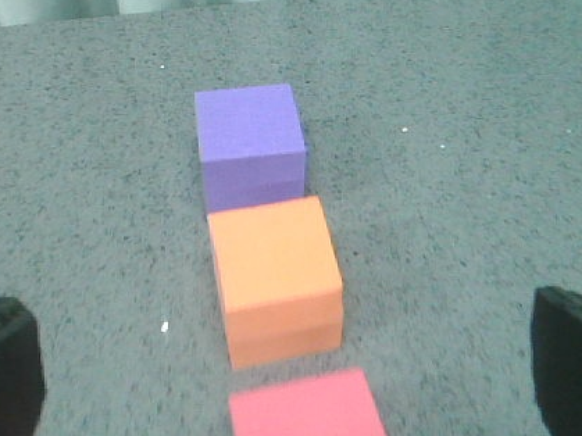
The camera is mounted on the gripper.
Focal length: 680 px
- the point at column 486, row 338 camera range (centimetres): 37.7
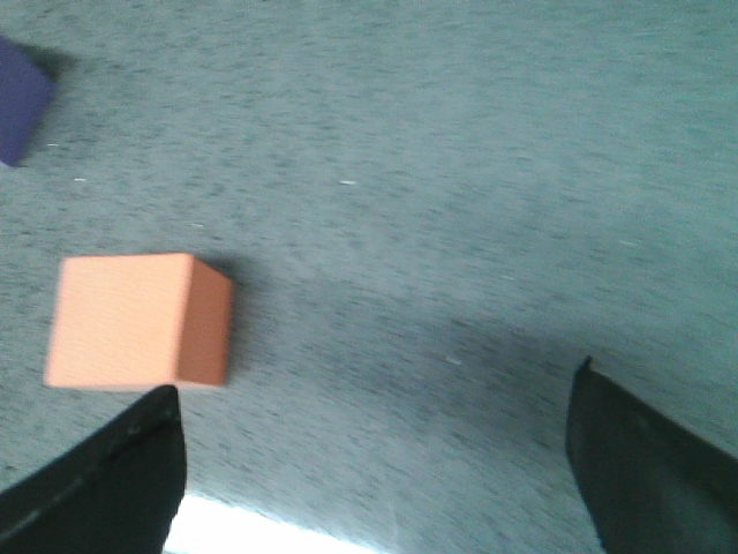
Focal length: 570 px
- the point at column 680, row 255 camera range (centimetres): 30.7
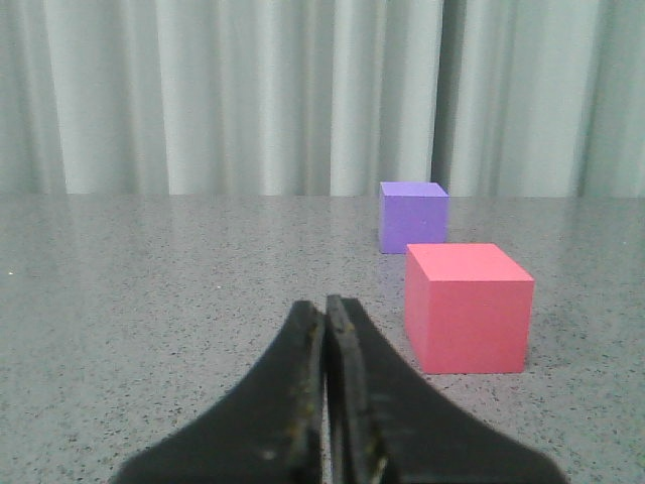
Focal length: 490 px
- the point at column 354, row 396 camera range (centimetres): 7.9
